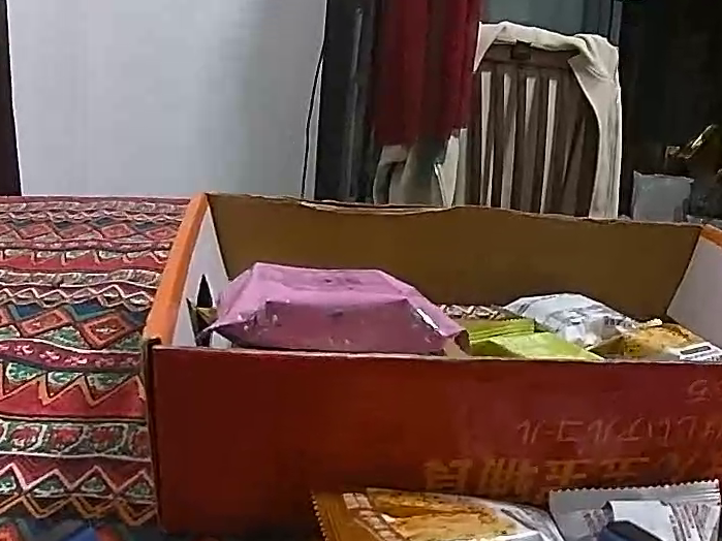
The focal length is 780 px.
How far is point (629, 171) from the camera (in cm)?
373.1
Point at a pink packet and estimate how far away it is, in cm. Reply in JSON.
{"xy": [277, 304], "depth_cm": 25.8}
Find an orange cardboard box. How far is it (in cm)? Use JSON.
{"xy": [248, 430], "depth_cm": 24.0}
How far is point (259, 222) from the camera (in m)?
0.444
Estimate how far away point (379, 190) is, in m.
1.744
